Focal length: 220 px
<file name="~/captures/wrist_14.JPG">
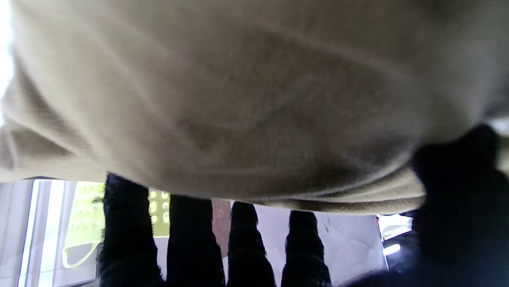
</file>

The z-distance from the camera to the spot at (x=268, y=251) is seventy-six centimetres.
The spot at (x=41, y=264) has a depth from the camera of forty-four centimetres.
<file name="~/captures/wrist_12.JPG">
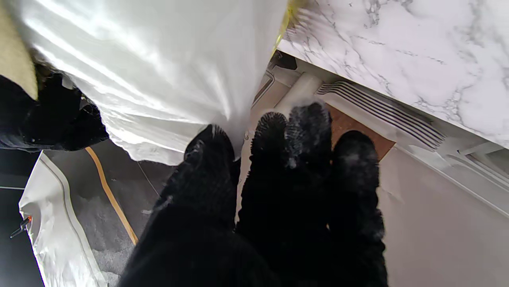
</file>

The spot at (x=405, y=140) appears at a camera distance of forty centimetres.
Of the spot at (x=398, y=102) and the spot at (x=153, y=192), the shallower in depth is the spot at (x=398, y=102).
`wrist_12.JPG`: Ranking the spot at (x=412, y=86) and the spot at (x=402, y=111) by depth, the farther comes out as the spot at (x=402, y=111).
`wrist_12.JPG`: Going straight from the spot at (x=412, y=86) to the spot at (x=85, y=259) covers ninety-eight centimetres.
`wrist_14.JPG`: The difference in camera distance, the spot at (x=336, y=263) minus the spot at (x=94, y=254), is forty-four centimetres.
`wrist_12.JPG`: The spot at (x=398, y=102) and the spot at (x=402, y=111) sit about two centimetres from each other.
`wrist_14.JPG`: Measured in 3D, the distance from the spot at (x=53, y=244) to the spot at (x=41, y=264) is four centimetres.
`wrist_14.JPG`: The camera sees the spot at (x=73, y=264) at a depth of forty-seven centimetres.
